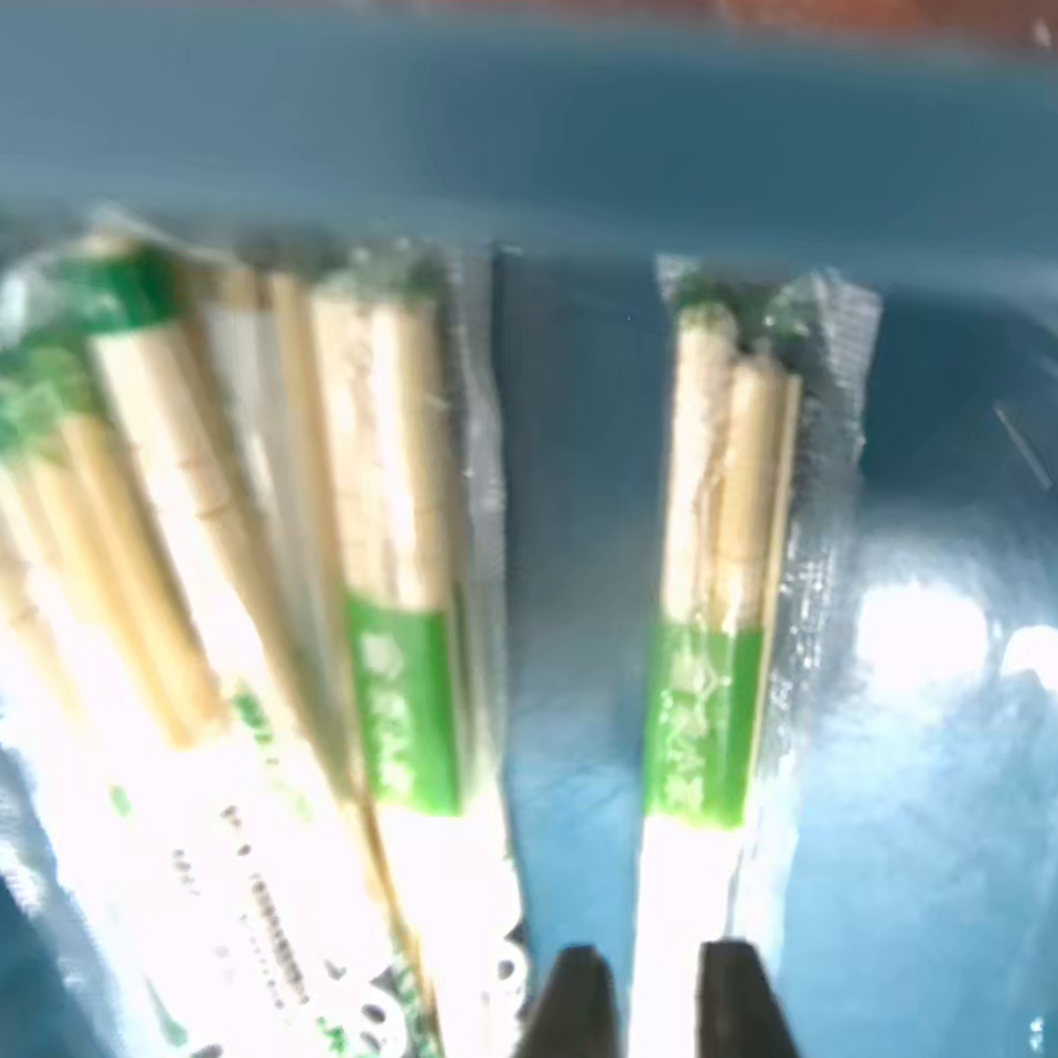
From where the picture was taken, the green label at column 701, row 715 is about 103 mm away.
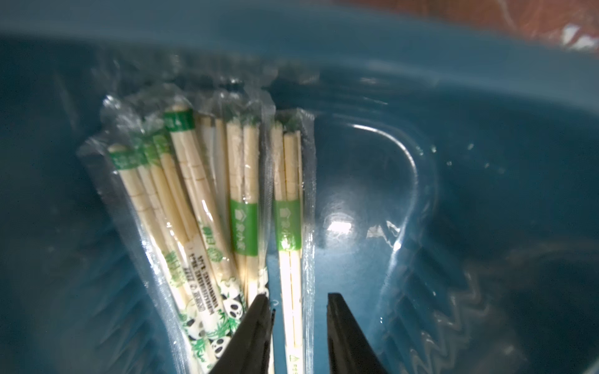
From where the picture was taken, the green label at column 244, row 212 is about 90 mm away.
